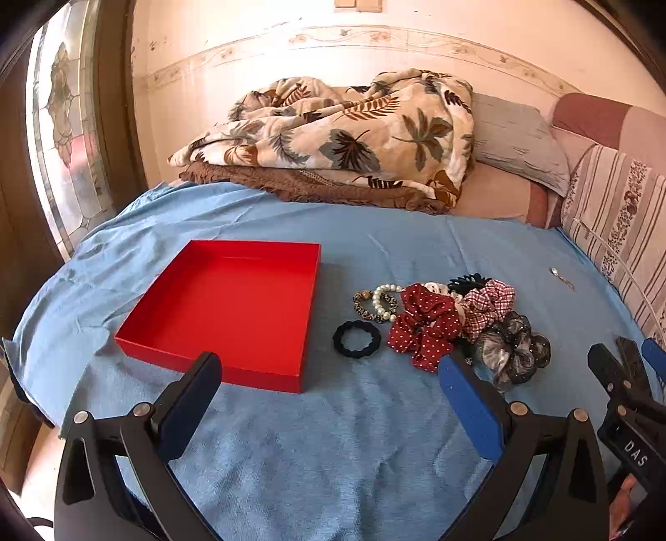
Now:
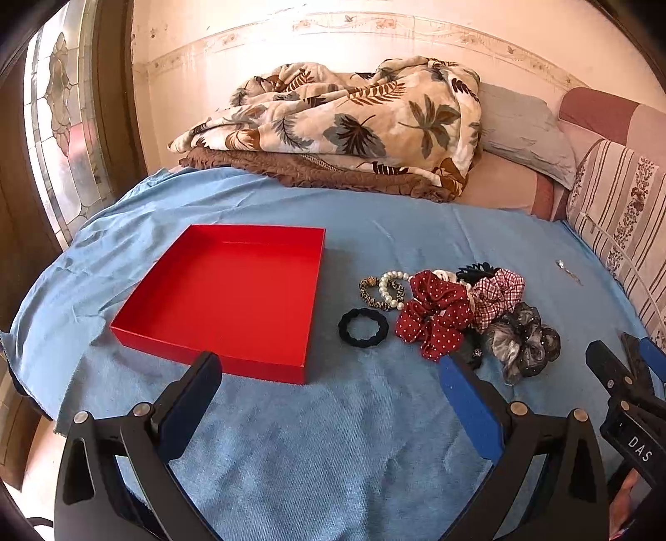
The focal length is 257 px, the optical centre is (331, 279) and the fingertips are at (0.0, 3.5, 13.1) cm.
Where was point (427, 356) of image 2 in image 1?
[418, 365]
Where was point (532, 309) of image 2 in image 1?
[522, 318]
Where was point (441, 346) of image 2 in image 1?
[431, 355]
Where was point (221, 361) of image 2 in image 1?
[221, 362]
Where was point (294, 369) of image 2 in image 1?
[290, 378]
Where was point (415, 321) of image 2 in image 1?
[406, 332]
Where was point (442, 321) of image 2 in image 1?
[432, 331]
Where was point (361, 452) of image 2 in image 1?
[354, 456]
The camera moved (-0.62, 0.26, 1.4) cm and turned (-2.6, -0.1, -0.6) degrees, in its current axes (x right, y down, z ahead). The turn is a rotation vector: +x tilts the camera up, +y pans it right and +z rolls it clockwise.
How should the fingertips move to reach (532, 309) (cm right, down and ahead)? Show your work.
Same point in image 1: (522, 318)
Lens distortion: too large to triangulate
Depth ≈ 23.5 cm
Right of the camera ≈ 24.0 cm
Down from the camera ≈ 3.6 cm
From the fingertips = (right, down, depth) − fingertips = (24.0, 3.6, 23.5) − (0.0, 3.5, 13.1) = (24.0, 0.1, 10.4) cm
Would the fingertips close on that exact spot? no
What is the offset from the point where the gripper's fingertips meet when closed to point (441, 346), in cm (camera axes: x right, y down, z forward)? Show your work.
Same point in image 1: (431, 355)
Lens distortion: too large to triangulate
Depth ≈ 22.9 cm
Right of the camera ≈ 10.8 cm
Down from the camera ≈ 6.6 cm
From the fingertips = (right, down, depth) − fingertips = (10.8, 6.6, 22.9) − (0.0, 3.5, 13.1) = (10.8, 3.1, 9.8) cm
Would the fingertips close on that exact spot? no
